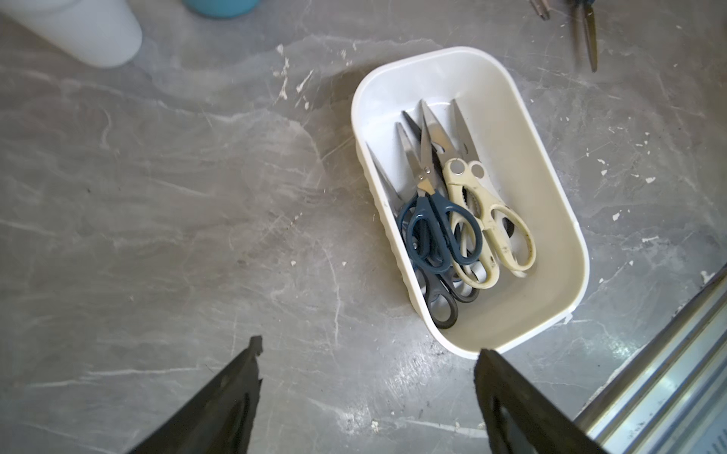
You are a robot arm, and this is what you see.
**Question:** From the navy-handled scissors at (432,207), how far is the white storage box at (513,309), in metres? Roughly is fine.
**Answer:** Roughly 0.12 metres

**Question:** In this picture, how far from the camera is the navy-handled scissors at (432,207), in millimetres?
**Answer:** Roughly 245 millimetres

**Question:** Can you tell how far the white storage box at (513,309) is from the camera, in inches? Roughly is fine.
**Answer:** Roughly 9 inches

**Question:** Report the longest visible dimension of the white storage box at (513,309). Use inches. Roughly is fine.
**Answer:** Roughly 10 inches

